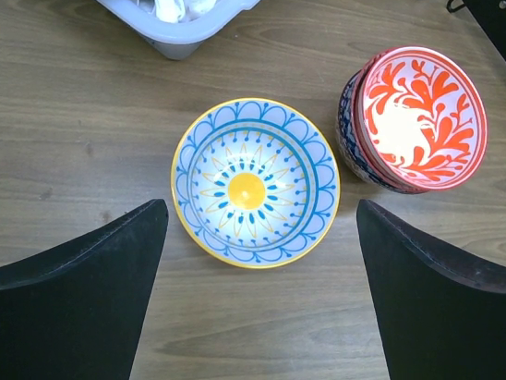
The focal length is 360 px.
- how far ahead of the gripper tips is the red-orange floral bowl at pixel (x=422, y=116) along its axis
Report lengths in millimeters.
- 157 mm.
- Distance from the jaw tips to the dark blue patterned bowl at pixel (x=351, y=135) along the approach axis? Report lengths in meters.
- 0.11 m.
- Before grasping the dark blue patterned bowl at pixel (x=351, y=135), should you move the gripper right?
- Yes.
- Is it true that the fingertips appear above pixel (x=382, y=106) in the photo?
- No.
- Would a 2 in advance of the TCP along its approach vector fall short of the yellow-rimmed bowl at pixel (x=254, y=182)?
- Yes.
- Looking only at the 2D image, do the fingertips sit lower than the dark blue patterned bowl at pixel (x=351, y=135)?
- Yes.
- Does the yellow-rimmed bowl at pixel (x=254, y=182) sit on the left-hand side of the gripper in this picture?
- Yes.
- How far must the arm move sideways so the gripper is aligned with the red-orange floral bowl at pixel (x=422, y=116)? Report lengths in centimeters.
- 14 cm to the right.
